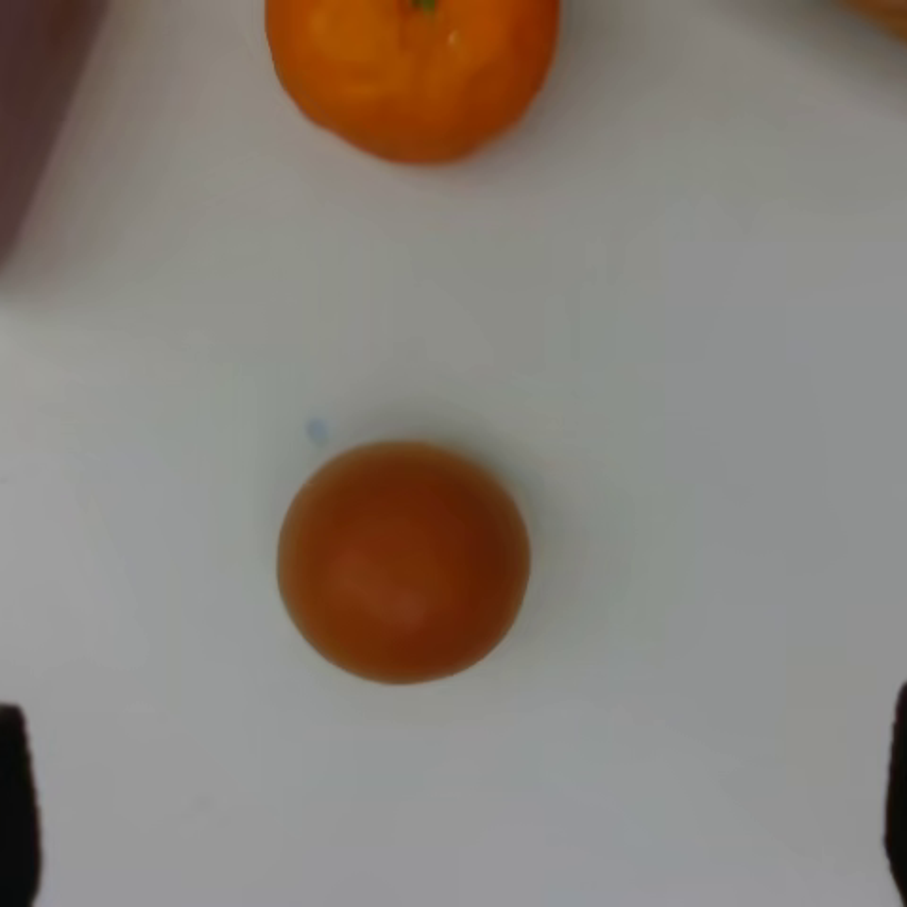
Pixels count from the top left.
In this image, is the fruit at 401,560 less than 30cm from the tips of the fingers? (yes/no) yes
